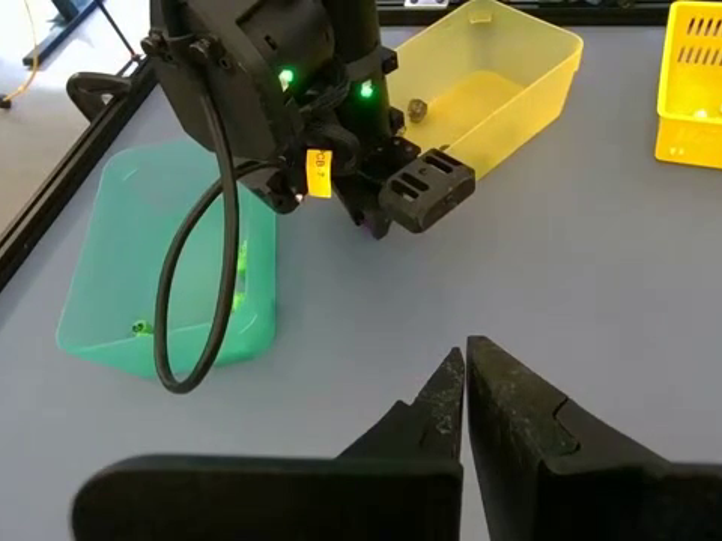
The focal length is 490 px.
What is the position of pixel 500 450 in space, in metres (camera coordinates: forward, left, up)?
(0.074, -0.022, -0.028)

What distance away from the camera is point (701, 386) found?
0.28m

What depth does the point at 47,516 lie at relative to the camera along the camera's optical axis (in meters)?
0.33

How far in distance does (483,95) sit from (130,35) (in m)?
2.50

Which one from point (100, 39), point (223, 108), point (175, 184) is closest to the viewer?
point (223, 108)

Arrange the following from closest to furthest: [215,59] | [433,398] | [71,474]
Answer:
[433,398] → [215,59] → [71,474]

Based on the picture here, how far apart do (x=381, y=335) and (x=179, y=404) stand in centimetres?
15.0

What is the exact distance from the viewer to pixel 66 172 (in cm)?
50.6

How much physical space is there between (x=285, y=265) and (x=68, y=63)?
8.430 ft

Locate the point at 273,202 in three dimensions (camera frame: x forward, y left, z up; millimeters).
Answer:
(290, 50, 40)

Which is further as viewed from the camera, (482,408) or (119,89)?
(119,89)

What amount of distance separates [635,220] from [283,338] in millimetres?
283

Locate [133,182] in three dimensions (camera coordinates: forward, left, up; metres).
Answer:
(0.424, 0.188, 0.073)

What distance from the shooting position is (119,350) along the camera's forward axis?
0.32m

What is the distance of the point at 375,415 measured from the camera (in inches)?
12.62

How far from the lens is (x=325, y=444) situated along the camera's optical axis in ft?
1.04

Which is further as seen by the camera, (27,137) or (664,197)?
(27,137)

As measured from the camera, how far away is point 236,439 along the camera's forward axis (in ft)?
1.09

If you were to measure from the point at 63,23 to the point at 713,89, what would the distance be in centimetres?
304.2

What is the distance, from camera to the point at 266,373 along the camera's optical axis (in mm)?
354

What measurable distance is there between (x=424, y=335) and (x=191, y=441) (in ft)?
0.57

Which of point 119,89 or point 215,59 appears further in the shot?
point 119,89

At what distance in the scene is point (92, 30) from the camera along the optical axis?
254.8 cm
